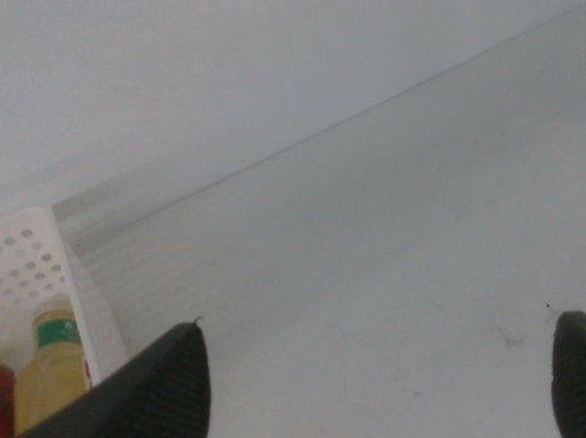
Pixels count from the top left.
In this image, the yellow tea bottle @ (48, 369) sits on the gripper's left.
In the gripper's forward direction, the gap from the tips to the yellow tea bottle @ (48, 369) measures 282 millimeters.
